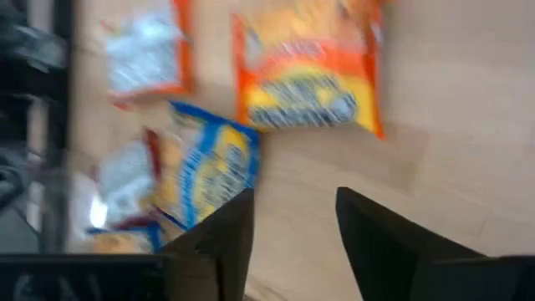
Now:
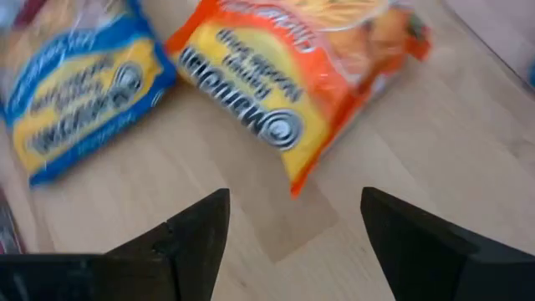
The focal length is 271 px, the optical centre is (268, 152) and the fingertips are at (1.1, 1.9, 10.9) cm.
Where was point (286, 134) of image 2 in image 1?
[348, 108]
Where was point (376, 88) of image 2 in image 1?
[378, 36]
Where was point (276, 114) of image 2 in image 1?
[333, 103]
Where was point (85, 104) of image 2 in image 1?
[222, 189]
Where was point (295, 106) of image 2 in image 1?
[339, 89]
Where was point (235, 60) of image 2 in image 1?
[283, 94]
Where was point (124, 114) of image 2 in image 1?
[248, 178]
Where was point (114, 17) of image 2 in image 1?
[202, 128]
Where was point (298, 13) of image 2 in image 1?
[295, 38]
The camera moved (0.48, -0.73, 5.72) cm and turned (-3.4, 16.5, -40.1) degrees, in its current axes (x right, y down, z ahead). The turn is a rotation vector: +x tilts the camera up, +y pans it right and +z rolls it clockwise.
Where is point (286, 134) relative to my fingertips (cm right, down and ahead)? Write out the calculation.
Match in image 1: (348, 108)
Lens distortion: small
Corrected for the turn = (348, 108) rotated by (3.4, -16.5, 40.1) degrees = (288, 129)
Parallax in y = 129 - 134 = -5 px, too small to triangulate
Depth by eye ≈ 13.5 cm
Right of the camera = (x - centre x) × depth / focal length = (286 - 268) × 13.5 / 271 = 0.9 cm
Down from the camera = (y - centre y) × depth / focal length = (134 - 152) × 13.5 / 271 = -0.9 cm
From the fingertips = (right, down, depth) - fingertips = (0.9, -0.9, 13.5) - (1.1, 1.9, 10.9) = (-0.2, -2.8, 2.6) cm
Between the fingers? no
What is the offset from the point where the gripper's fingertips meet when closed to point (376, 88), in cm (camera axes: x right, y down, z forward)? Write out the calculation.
Match in image 1: (378, 36)
Lens distortion: small
Corrected for the turn = (378, 36) rotated by (3.4, -16.5, 40.1) degrees = (350, 97)
Parallax in x = 350 - 376 = -26 px
Pixels from centre = 350 - 268 = 82 px
Depth = (focal length × move right - pixels from centre × move ahead) / parallax = (271 × 0.48 - 82 × 5.72) / (-26) = (130.08 - 469.04) / (-26) = -338.96 / (-26) = 13.0 cm
Right of the camera = (x - centre x) × depth / focal length = (376 - 268) × 13.0 / 271 = 5.2 cm
Down from the camera = (y - centre y) × depth / focal length = (88 - 152) × 13.0 / 271 = -3.1 cm
From the fingertips = (right, down, depth) - fingertips = (5.2, -3.1, 13.0) - (1.1, 1.9, 10.9) = (4.1, -5.0, 2.1) cm
Between the fingers? no
